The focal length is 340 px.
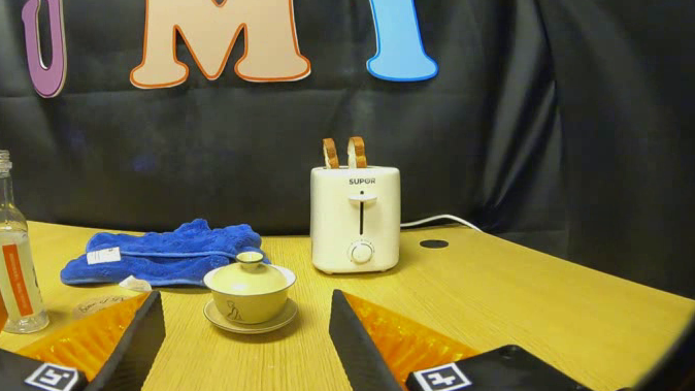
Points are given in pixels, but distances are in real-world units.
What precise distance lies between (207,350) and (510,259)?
1.577 feet

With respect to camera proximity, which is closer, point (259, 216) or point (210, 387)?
point (210, 387)

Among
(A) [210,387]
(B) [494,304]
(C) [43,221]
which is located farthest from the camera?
(C) [43,221]

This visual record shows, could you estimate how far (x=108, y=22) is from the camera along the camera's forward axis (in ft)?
1.532

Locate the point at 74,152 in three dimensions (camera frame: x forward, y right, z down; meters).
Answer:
(0.537, -0.597, -0.094)

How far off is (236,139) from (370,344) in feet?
1.936

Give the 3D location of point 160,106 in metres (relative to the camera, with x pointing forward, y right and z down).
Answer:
(0.554, -0.369, -0.199)

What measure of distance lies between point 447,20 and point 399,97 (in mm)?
263

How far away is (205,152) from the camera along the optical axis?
61.1 cm

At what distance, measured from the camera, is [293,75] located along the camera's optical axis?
24.04 inches

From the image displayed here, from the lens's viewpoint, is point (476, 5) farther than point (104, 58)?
Yes

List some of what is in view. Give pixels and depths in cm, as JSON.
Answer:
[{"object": "teacup", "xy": [250, 297], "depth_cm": 27.6}]

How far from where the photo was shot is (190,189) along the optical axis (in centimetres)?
63.0

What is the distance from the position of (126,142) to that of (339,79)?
18.79 inches

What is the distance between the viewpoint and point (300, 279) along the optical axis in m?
0.466

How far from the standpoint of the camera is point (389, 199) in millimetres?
463

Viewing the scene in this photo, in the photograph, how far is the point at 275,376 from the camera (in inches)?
9.19

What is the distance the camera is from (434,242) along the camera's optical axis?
0.648 metres
